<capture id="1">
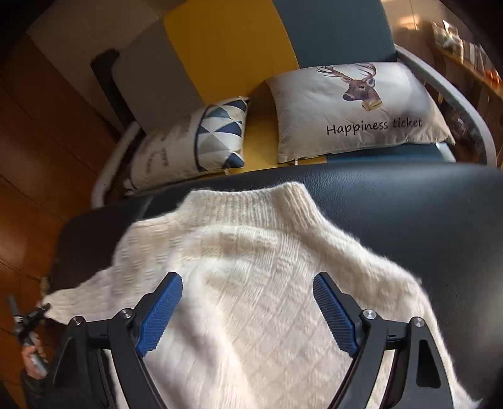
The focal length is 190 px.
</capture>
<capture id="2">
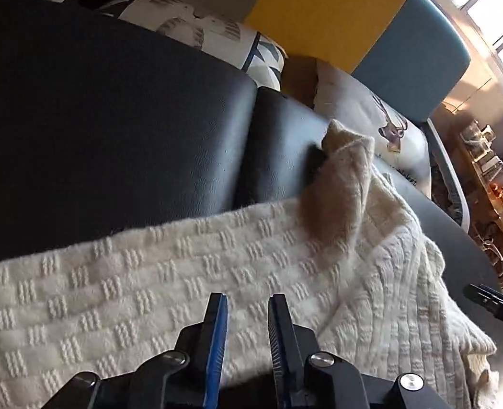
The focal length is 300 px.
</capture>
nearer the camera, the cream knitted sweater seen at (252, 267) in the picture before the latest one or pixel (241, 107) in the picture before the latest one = the cream knitted sweater seen at (252, 267) in the picture before the latest one
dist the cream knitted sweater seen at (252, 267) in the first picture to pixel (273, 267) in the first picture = 0.020 m
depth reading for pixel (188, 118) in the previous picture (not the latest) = 0.551 m
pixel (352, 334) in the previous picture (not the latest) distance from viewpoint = 0.062 m
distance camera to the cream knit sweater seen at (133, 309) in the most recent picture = 0.175 m
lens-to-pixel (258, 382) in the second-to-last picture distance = 0.127 m
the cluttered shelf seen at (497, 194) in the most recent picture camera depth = 1.116 m
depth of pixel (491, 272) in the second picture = 0.625 m
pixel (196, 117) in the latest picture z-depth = 0.313 m
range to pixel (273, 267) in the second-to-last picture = 0.173 m
